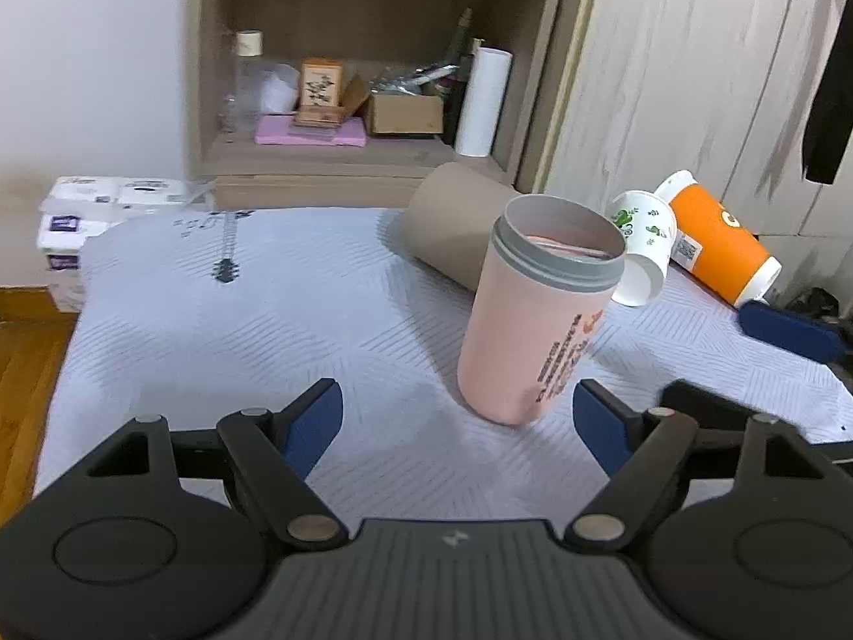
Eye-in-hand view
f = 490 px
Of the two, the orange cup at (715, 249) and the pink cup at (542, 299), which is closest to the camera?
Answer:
pink cup
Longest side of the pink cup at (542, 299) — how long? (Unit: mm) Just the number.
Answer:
118
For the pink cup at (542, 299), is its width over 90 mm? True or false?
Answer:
False
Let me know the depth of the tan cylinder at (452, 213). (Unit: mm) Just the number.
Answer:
315
